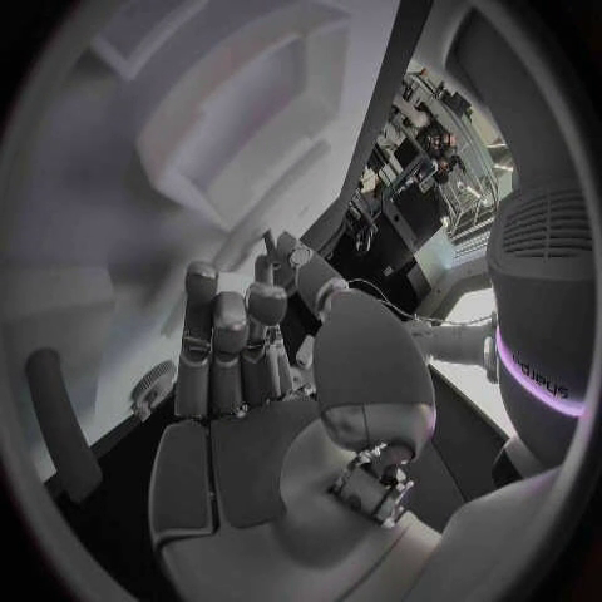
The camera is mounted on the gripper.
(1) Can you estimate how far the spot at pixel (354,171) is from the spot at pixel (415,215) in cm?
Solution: 101.8
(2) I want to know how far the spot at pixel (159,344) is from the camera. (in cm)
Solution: 11.9
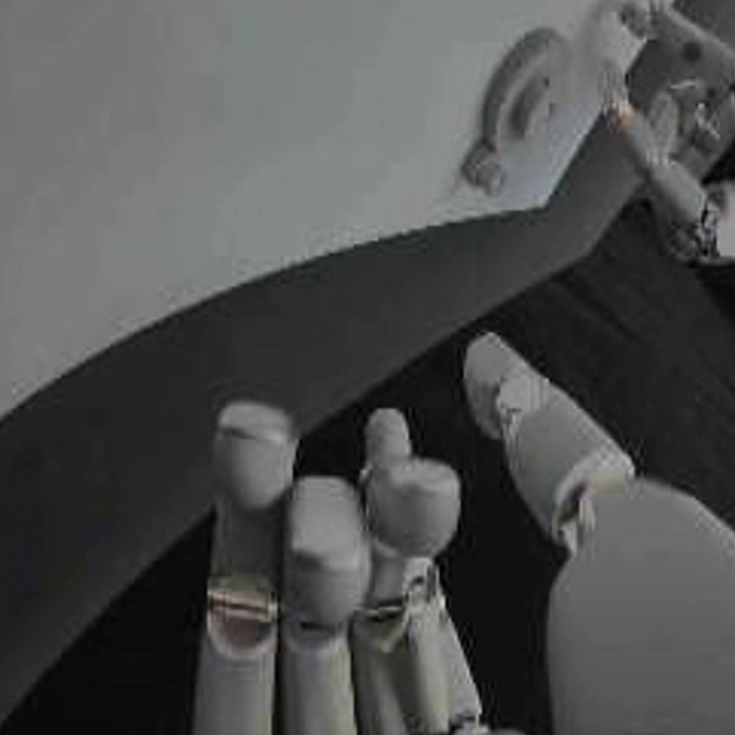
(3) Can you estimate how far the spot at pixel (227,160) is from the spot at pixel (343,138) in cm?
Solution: 4.5
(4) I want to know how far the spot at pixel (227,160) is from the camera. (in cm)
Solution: 12.5
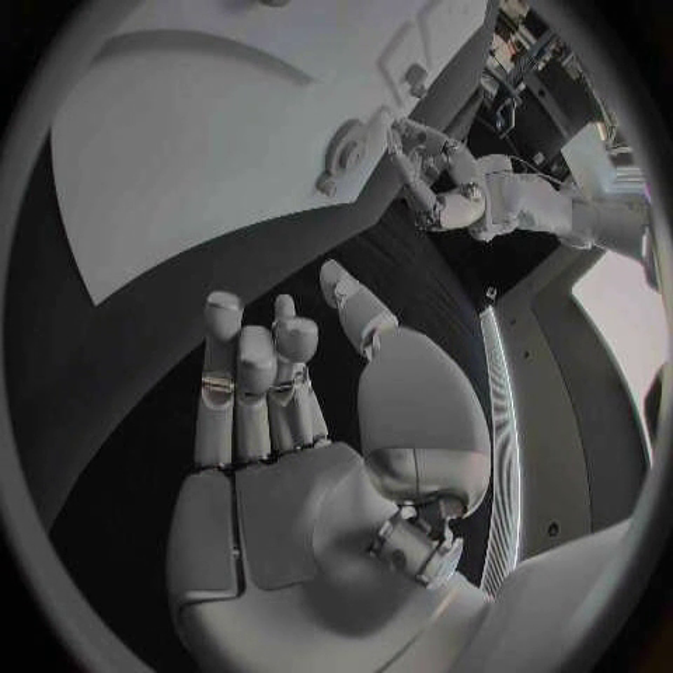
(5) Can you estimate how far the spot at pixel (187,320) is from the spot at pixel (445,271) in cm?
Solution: 266.3
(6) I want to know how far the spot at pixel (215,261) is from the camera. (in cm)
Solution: 16.5
